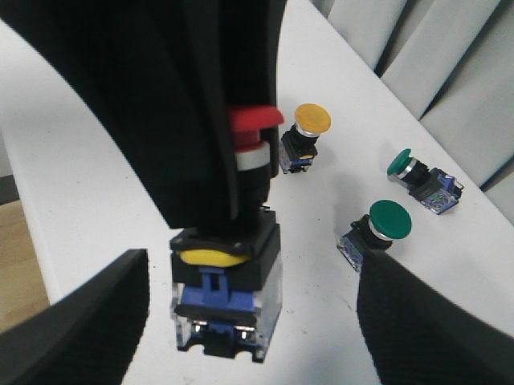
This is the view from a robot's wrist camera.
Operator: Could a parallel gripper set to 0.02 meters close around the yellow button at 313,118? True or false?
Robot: False
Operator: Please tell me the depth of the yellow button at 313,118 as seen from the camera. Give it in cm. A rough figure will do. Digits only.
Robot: 40
